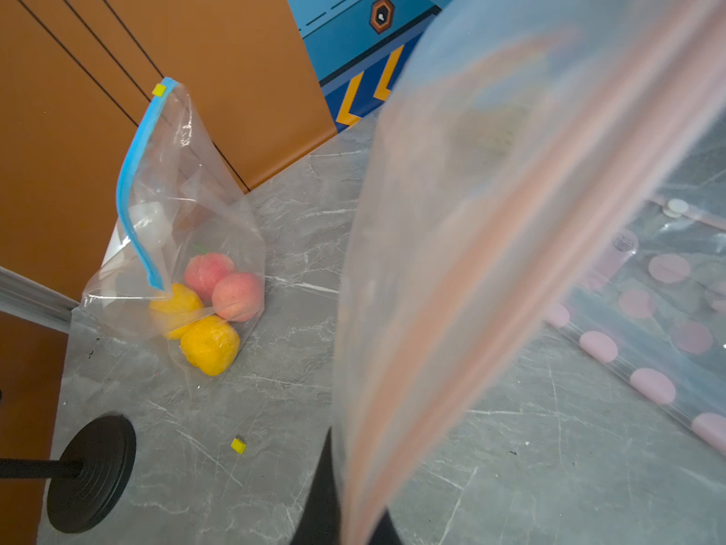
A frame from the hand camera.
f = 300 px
Now find how far point (6,346) is from point (216,272). Report lengths in centimetres.
=> 39.0
what is distance of point (427,464) to the camera
Report lengths in centimetres.
=> 27.9
nearer the camera? point (598,513) or point (233,282)
=> point (598,513)
Looking at this photo, what's the depth of point (218,360)? Report lengths in centimetres.
=> 35.2
Give the 3D distance separating point (427,464) and point (598,513). Report lengths in centimetres.
=> 12.4
I want to know how far point (172,22) is from the camera. Report lengths in centimetres.
=> 37.6
How far off is point (6,346) from whoever took this picture? Report lengths in centimetres.
=> 45.1
How far off is point (216,272) from whoever took this picture? Report lengths in centimetres.
=> 39.1
